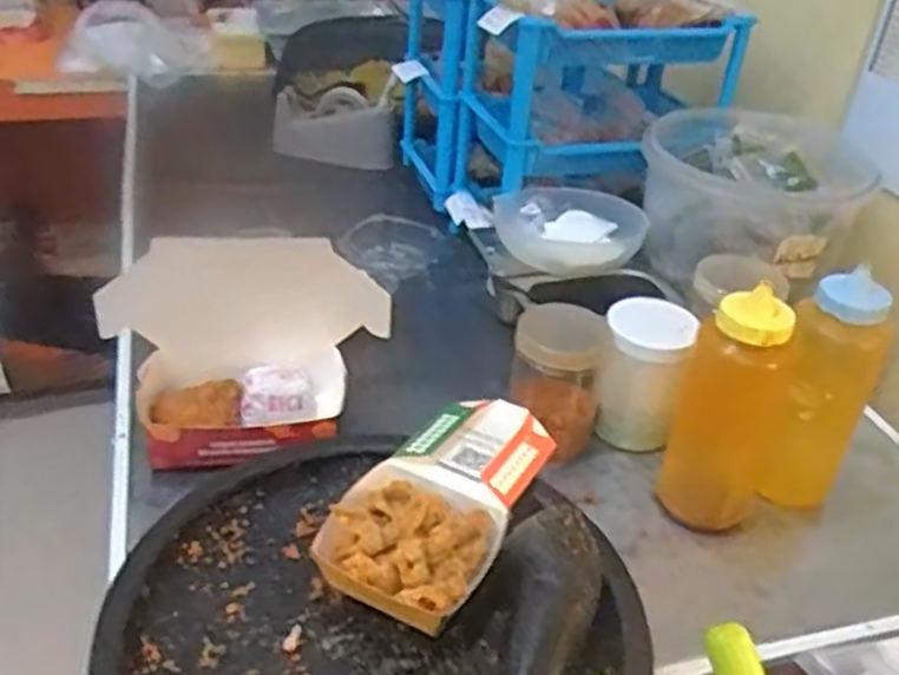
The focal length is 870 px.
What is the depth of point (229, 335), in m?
0.725
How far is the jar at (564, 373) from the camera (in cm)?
84.4
